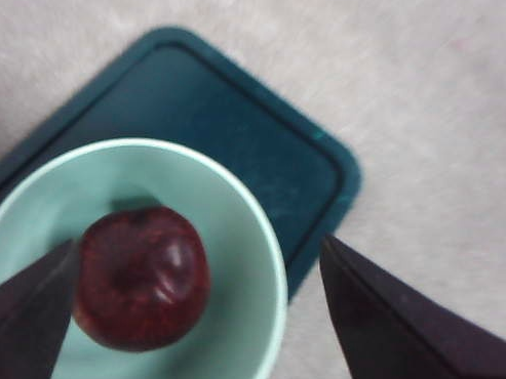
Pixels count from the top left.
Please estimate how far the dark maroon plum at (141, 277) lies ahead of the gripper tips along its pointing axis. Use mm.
47 mm
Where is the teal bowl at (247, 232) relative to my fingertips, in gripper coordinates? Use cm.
Right by 2.0 cm, then down by 4.1 cm, then forward by 7.6 cm
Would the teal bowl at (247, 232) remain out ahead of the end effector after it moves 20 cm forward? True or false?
False
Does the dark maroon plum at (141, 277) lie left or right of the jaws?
Left
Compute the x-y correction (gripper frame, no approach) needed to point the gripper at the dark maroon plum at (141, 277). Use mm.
Left by 25 mm, then down by 44 mm
